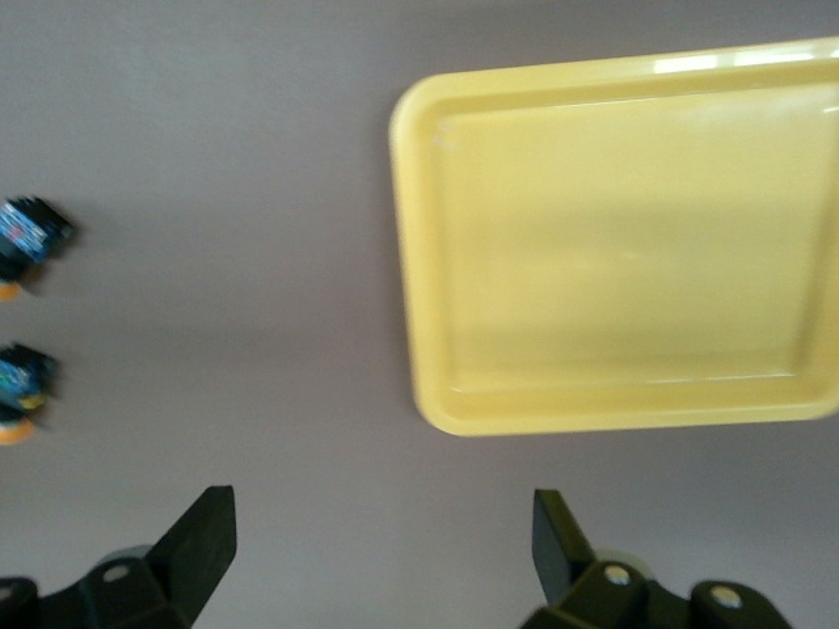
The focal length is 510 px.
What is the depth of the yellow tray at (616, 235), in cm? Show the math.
True size ≈ 26.5 cm
Edge pixels: (611, 59), (634, 427)
Size in pixels = √((634 − 611)² + (427 − 59)²) = 369 px
Distance = focal length × true size ÷ size in pixels = 510 × 26.5 ÷ 369 = 36.6 cm
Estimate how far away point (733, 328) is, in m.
0.391
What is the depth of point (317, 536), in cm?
48.0
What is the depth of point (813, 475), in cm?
42.9
